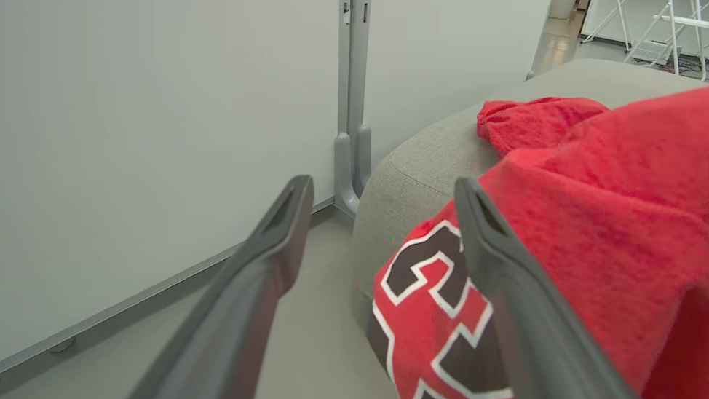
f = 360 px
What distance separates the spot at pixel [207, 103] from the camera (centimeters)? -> ~53.3 cm
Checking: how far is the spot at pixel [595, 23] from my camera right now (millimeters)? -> ~3349 mm
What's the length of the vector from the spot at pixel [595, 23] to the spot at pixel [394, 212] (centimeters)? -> ~418.0 cm
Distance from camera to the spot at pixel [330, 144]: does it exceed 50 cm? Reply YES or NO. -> YES
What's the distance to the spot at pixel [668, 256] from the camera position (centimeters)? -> ~8.9 cm
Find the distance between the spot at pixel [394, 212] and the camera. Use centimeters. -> ~47.7 cm
